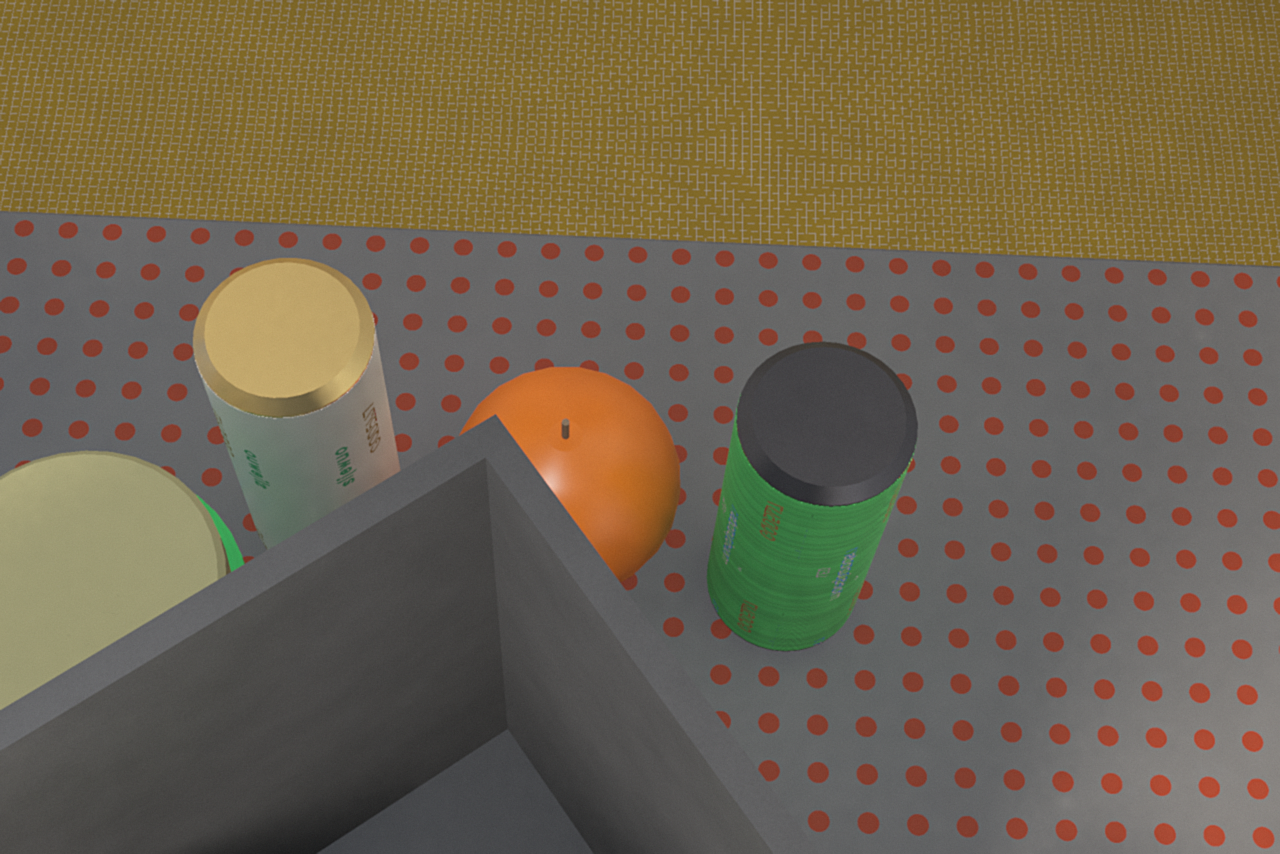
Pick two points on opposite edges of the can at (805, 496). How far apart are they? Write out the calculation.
Real size ≈ 5.0 cm
Edges: (724, 476), (888, 517)
Apparent size = sqrt((888 - 724)^2 + (517 - 476)^2) = 169 px
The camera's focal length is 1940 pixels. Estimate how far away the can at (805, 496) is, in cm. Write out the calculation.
Distance from the camera = focal length * real size / apparent size = 1940 * 5.0 / 169 = 57.4 cm
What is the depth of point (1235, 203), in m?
1.842
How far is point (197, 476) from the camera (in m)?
0.691
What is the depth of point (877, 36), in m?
1.912
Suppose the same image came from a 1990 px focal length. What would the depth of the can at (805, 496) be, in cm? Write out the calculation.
Distance from the camera = focal length * real size / apparent size = 1990 * 5.0 / 169 = 58.9 cm
